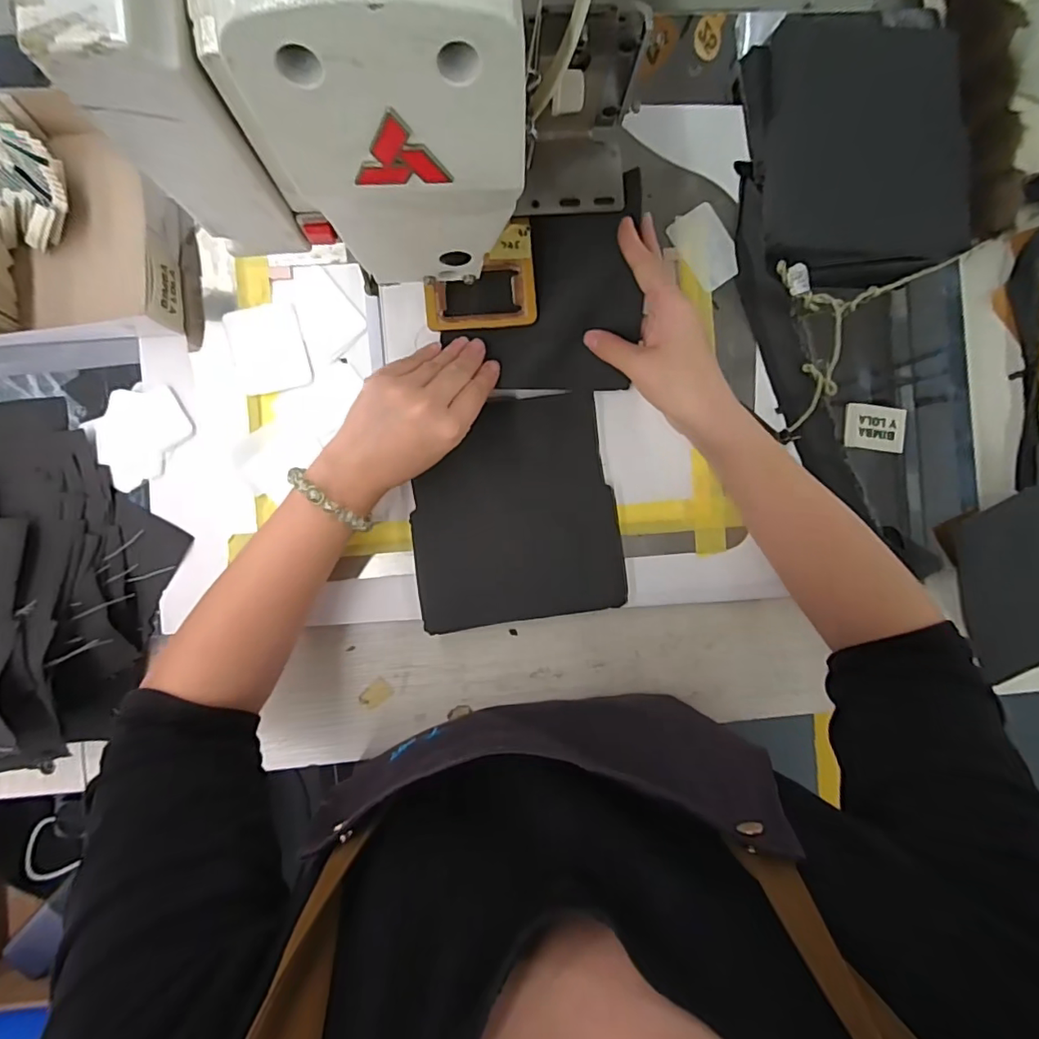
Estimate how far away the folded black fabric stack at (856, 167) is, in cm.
40.1
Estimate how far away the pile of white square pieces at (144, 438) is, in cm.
39.3
